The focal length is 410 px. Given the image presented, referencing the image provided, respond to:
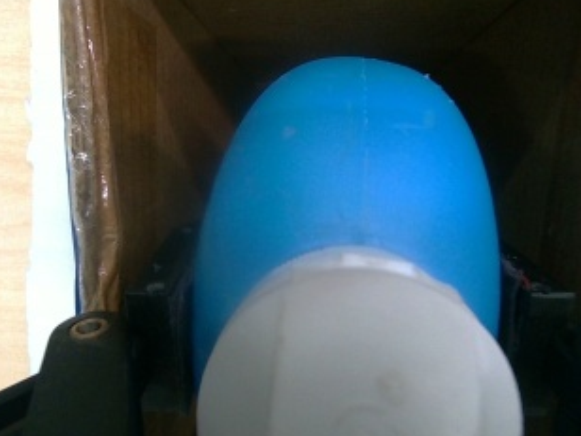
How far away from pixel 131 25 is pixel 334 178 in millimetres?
54

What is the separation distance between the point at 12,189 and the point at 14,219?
2.0 cm

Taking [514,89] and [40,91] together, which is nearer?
[514,89]

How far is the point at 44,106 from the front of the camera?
0.804ft

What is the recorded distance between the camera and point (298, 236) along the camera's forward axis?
6.5 centimetres

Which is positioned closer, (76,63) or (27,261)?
(76,63)

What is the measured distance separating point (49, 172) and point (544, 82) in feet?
0.85

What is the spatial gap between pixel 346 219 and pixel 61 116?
0.25 metres

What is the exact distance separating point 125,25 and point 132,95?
0.043 feet

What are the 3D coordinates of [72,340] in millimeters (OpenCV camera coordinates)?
(-34, 19, 63)

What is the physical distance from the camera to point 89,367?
0.06 metres

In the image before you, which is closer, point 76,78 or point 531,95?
point 76,78

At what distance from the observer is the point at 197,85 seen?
4.20 inches

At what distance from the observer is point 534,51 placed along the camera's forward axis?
96 millimetres

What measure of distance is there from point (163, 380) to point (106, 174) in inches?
1.46

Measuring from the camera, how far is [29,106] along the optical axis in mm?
247

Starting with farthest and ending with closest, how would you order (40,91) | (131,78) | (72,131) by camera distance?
(40,91)
(131,78)
(72,131)

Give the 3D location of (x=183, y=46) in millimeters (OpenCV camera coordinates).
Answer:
(-24, -39, 94)

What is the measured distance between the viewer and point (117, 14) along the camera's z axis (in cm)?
7.7

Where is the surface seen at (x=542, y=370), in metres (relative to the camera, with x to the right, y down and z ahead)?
(0.045, 0.027, 0.072)

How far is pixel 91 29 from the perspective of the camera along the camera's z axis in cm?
6.9

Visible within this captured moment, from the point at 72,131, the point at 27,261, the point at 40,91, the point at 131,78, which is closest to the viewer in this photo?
the point at 72,131

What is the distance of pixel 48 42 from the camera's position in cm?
24.1
